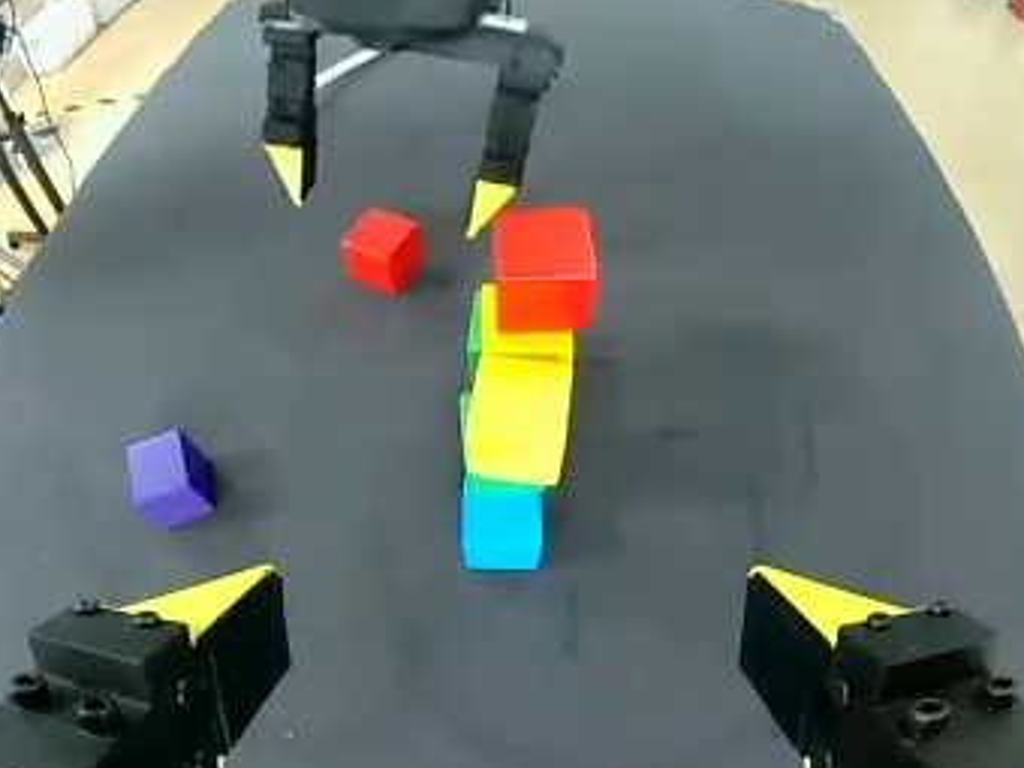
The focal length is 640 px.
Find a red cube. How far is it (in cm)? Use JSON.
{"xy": [549, 263], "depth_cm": 19.1}
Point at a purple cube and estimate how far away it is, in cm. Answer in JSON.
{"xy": [173, 489], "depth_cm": 23.2}
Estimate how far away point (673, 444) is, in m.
0.288
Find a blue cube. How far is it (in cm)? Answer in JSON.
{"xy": [501, 519], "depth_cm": 23.4}
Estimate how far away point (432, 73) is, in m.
0.465
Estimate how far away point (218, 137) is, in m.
0.419
